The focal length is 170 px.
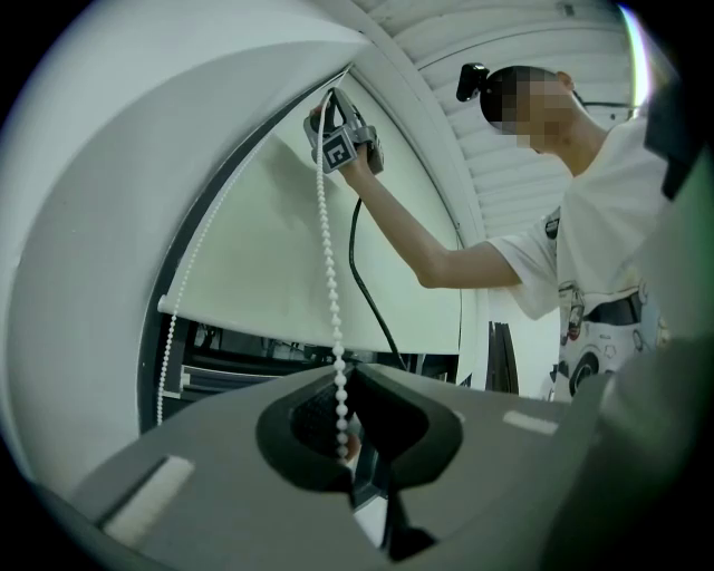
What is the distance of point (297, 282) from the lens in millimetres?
312

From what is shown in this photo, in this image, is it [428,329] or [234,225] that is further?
[428,329]

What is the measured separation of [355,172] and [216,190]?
245mm

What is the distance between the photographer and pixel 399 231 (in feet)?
0.991

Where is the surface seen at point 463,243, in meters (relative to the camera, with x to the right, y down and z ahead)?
(1.343, -0.514, 1.887)

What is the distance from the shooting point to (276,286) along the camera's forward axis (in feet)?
0.921

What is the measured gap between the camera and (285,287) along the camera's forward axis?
29.3 centimetres

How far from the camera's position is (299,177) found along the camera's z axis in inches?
13.18

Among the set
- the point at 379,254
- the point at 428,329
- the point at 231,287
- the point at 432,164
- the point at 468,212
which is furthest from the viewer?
the point at 468,212

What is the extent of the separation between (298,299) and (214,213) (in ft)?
0.687

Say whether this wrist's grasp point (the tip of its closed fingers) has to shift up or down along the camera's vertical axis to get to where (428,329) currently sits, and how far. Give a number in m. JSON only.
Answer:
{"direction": "down", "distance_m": 0.164}

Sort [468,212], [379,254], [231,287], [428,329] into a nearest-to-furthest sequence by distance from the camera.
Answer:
[231,287] < [379,254] < [428,329] < [468,212]

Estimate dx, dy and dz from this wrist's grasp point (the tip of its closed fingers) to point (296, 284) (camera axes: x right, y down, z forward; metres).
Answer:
(-0.124, -0.052, 0.200)

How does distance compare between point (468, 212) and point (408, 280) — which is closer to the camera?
point (408, 280)

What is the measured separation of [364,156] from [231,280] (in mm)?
315

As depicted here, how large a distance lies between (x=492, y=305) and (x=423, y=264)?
3.627 m

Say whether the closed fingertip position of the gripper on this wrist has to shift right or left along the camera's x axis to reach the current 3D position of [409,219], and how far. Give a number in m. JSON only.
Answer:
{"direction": "right", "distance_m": 0.092}

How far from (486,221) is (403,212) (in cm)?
229.4

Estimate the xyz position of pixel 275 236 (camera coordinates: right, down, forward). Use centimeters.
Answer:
(-15.2, -8.8, 28.8)

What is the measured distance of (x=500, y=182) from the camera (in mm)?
1230

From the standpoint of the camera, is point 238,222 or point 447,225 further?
point 447,225

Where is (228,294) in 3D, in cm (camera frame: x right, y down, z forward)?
(-19.7, 1.6, 22.1)

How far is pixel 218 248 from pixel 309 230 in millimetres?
182

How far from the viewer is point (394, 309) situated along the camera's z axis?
54.6 centimetres

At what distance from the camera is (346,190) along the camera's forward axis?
44.1 centimetres

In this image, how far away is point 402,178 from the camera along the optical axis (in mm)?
784

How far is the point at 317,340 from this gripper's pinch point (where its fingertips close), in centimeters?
24.2
